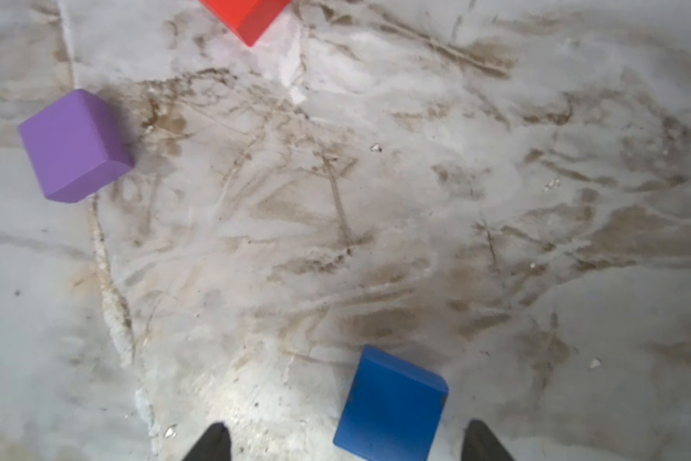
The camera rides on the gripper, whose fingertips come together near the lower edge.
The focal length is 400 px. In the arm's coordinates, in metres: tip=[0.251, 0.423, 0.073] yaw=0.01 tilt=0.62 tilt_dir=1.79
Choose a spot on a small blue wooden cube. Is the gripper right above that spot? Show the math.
Small blue wooden cube: at (389, 420)
Going straight down, the gripper lands at: (360, 395)
Gap right in the picture ~ 0.010 m
Gap up in the picture ~ -0.007 m
Picture right, in the arm's axes = (cos(yaw), sin(yaw)) = (cos(0.01), sin(0.01)) = (1.000, 0.010)
Picture up, in the arm's axes = (-sin(yaw), cos(yaw)) = (-0.010, 1.000)
Move = gap right * picture right + gap up * picture up = 0.010 * (1.000, 0.010) + (-0.007) * (-0.010, 1.000) = (0.010, -0.007) m
Goal = tip + move = (0.251, 0.423) + (0.010, -0.007) = (0.261, 0.416) m
Distance to move = sqrt(0.010**2 + (-0.007)**2) = 0.012 m
Lined up (within 0.02 m)? 0.012 < 0.02, so yes
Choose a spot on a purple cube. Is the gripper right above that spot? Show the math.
Purple cube: at (78, 153)
Going straight down, the gripper lands at: (360, 395)
Gap right in the picture ~ -0.103 m
Gap up in the picture ~ 0.079 m
Picture right, in the arm's axes = (cos(yaw), sin(yaw)) = (cos(0.01), sin(0.01)) = (1.000, 0.010)
Picture up, in the arm's axes = (-sin(yaw), cos(yaw)) = (-0.010, 1.000)
Move = gap right * picture right + gap up * picture up = -0.103 * (1.000, 0.010) + 0.079 * (-0.010, 1.000) = (-0.104, 0.078) m
Goal = tip + move = (0.251, 0.423) + (-0.104, 0.078) = (0.147, 0.501) m
Distance to move = sqrt((-0.104)**2 + 0.078**2) = 0.130 m
Lined up (within 0.02 m)? 0.130 >= 0.02, so no
